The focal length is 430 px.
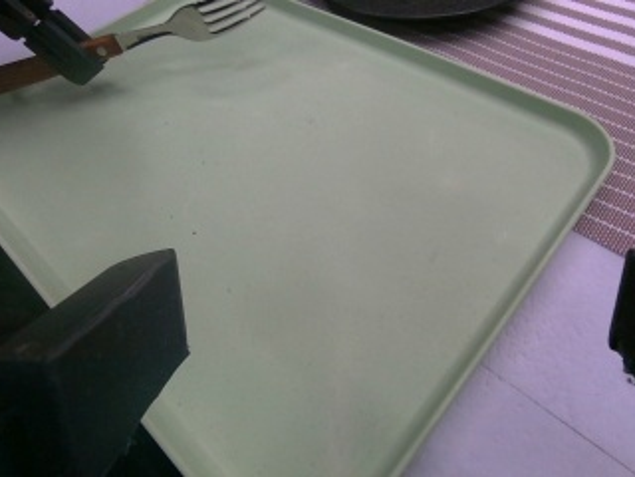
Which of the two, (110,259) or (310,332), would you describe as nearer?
(310,332)

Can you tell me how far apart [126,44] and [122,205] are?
13.0 cm

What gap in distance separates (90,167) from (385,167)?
0.615ft

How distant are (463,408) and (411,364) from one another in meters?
0.027

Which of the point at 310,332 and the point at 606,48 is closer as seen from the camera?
the point at 310,332

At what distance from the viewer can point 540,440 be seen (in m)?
0.162

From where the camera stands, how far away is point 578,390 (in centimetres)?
16.9

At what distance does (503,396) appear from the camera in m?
0.173

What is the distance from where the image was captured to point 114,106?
1.052 ft

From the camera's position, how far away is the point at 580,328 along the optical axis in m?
0.183

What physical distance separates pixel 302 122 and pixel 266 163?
1.60 inches

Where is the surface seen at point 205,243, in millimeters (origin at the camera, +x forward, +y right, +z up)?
(239, -59, -3)

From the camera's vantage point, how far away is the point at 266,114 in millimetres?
292

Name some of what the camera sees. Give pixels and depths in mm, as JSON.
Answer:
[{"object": "fork", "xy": [149, 30], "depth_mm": 318}]

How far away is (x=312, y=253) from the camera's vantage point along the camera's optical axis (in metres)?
0.224

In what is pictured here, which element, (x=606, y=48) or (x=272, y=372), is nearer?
(x=272, y=372)

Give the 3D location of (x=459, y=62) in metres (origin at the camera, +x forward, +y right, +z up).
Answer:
(0.299, 0.102, 0.126)

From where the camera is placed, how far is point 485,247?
21.0 centimetres
